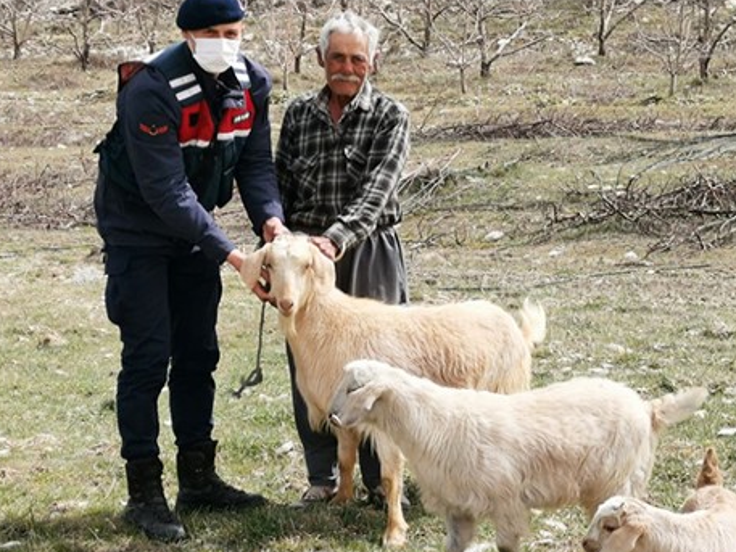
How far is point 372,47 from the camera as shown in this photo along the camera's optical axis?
19.9 ft

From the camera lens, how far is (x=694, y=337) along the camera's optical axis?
424 inches

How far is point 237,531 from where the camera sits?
241 inches

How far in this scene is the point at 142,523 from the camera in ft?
19.8

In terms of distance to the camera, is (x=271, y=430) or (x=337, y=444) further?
(x=271, y=430)

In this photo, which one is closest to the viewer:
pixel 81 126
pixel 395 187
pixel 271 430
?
pixel 395 187

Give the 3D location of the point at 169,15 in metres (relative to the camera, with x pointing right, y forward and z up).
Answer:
(-11.10, 64.49, 14.62)

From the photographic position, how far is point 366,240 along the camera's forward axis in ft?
21.1

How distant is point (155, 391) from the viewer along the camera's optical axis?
5.96 metres

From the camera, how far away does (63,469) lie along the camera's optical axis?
7727 millimetres

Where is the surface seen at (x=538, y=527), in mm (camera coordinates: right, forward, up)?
(908, 6101, -1336)

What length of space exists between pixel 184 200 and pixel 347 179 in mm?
1119

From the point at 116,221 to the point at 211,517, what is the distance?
1.75m

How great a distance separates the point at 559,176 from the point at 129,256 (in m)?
15.3

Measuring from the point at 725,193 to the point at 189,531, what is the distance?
12535 millimetres

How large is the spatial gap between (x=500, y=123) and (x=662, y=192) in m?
9.52

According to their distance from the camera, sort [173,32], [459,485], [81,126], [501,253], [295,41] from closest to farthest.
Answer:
[459,485] < [501,253] < [81,126] < [295,41] < [173,32]

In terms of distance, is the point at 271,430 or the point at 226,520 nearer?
the point at 226,520

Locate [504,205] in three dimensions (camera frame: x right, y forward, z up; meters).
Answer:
(2.24, 18.73, 1.16)

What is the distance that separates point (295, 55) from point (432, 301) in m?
31.9

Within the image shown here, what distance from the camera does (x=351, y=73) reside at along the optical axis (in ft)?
19.8

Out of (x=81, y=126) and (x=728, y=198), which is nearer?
(x=728, y=198)

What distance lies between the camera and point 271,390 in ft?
32.0
